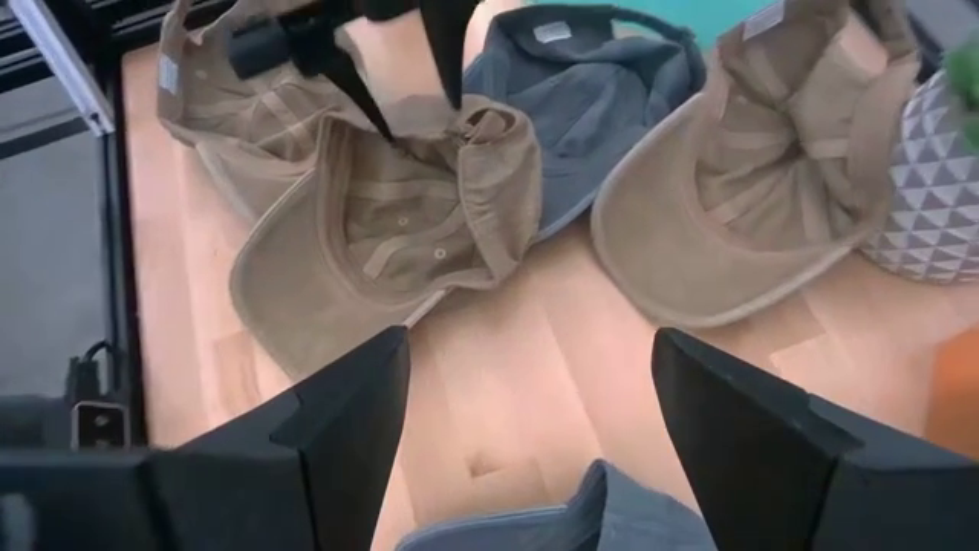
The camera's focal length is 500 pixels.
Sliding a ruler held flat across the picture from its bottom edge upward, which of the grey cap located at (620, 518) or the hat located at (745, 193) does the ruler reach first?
the grey cap
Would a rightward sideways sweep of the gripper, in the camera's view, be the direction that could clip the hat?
yes
